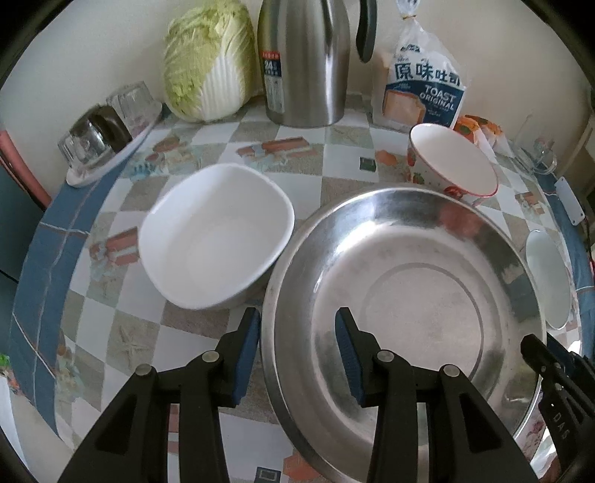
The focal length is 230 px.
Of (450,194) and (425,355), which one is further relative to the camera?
(450,194)

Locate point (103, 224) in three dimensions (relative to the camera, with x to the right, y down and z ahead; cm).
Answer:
(-26.7, -4.3, 23.0)

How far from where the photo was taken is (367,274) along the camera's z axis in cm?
16.6

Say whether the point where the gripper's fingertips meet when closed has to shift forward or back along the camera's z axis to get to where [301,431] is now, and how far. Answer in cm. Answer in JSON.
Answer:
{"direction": "back", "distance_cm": 4.4}

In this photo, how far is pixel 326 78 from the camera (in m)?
0.232

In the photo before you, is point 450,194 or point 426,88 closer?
point 450,194

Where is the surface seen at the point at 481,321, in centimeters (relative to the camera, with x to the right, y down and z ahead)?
(15.6, 5.6, 14.0)

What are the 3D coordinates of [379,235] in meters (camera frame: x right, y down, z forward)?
(0.069, -0.017, 0.180)

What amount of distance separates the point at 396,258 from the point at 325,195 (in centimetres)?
10.2

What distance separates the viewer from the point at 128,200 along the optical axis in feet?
0.801

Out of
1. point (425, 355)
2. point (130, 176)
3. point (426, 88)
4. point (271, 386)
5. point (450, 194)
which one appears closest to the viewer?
point (271, 386)

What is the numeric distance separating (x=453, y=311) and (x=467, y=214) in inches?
3.43

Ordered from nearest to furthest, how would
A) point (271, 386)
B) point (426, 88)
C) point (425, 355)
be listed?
point (271, 386) < point (425, 355) < point (426, 88)

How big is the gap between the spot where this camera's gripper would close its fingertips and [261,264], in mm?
35

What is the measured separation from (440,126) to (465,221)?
13.3 centimetres

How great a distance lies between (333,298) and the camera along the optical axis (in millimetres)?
157

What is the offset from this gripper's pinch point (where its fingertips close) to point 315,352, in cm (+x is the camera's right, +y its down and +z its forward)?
(1.2, 2.7, 0.7)

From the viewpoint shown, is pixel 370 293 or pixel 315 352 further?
pixel 370 293

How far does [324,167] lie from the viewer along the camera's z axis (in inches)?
9.87

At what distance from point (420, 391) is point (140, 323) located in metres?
0.226

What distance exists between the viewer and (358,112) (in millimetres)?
316

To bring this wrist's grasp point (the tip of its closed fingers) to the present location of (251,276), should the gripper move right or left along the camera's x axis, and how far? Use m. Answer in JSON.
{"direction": "left", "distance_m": 0.025}

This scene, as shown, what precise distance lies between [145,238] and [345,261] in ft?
0.507

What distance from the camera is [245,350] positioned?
88 millimetres

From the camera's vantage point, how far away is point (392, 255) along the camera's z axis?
0.173 metres

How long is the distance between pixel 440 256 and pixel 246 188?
0.174 m

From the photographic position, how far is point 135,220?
0.749 feet
